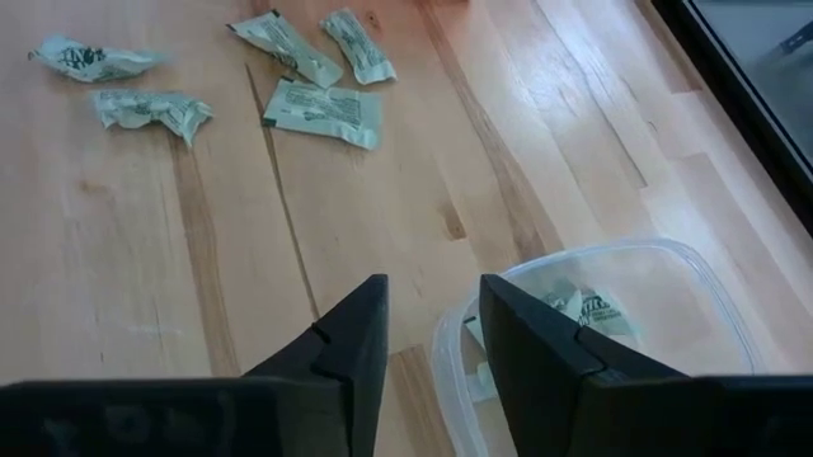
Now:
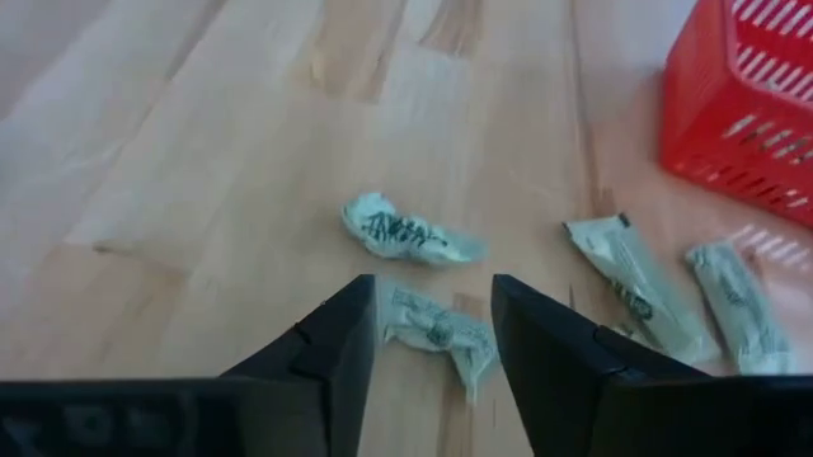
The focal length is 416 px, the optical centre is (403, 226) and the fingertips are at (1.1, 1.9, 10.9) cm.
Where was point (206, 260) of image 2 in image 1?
out of view
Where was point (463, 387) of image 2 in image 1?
[182, 141]
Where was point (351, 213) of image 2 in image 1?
[42, 53]
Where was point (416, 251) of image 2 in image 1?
[105, 62]
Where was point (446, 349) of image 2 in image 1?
[154, 118]
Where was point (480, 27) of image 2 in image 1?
out of view
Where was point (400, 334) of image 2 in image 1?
[118, 119]
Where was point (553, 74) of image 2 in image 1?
out of view
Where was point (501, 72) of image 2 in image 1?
out of view
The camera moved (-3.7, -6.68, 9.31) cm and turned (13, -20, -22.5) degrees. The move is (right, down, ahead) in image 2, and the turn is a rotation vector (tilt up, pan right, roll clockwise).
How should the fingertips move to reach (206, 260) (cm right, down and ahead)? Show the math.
Match in image 1: out of view, so can't triangulate
Depth by eye ≈ 13.8 cm
Right of the camera = (x - centre x) · depth / focal length = (206 - 403) · 13.8 / 416 = -6.5 cm
Down from the camera = (y - centre y) · depth / focal length = (260 - 226) · 13.8 / 416 = 1.1 cm
From the fingertips = (right, down, depth) - fingertips = (-6.5, 1.1, 13.8) - (1.1, 1.9, 10.9) = (-7.6, -0.8, 2.9) cm
Would closing now pinch that exact spot? no
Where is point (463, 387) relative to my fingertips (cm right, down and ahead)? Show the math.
Match in image 1: (182, 141)
Lens distortion: small
Corrected for the turn = (182, 141) rotated by (-13, 20, 22.5) degrees = (371, 197)
Shift in y = 197 - 387 = -190 px
Pixels from centre = 197 - 226 = -29 px
Depth = (focal length · move down - pixels from centre · move ahead) / shift = (416 · (-6.68) - (-29) · 9.31) / (-190) = (-2778.88 - (-269.99)) / (-190) = -2508.89 / (-190) = 13.2 cm
Right of the camera = (x - centre x) · depth / focal length = (463 - 403) · 13.2 / 416 = 1.9 cm
Down from the camera = (y - centre y) · depth / focal length = (387 - 226) · 13.2 / 416 = 5.1 cm
From the fingertips = (right, down, depth) - fingertips = (1.9, 5.1, 13.2) - (1.1, 1.9, 10.9) = (0.8, 3.2, 2.3) cm
Would closing now pinch that exact spot? no
